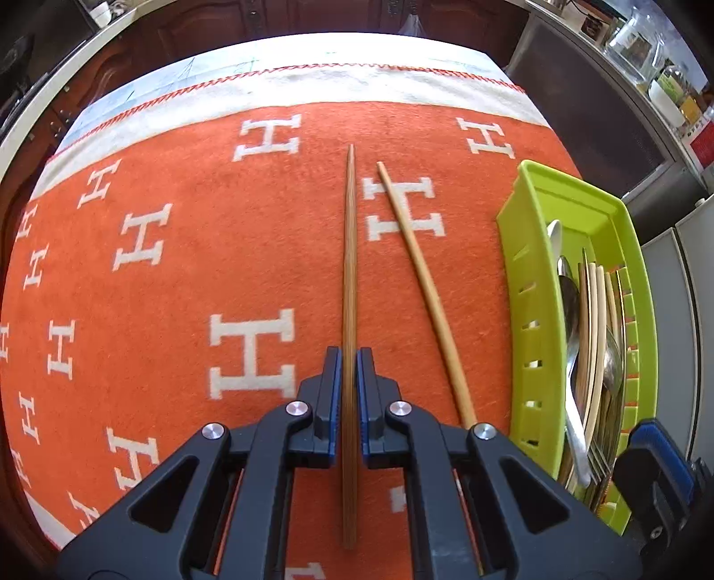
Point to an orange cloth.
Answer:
(x=179, y=286)
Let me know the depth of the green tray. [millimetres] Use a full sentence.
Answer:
The distance between the lens and the green tray is 131 mm.
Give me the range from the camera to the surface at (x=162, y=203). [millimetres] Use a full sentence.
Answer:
From the lens, the surface at (x=162, y=203) is about 154 mm away.
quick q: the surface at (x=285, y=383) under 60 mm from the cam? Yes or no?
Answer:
no
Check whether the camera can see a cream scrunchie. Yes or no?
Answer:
no
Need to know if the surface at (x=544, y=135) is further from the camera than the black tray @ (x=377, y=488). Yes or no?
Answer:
This photo doesn't show any black tray.
